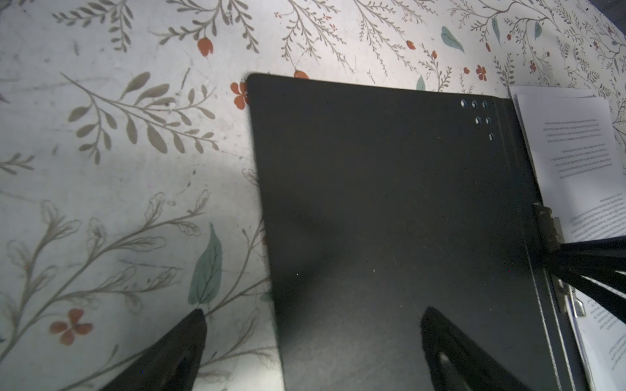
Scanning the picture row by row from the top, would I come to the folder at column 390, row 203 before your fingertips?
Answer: yes
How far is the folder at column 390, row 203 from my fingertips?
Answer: ~9.2 cm
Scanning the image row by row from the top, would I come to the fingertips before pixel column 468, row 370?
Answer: yes
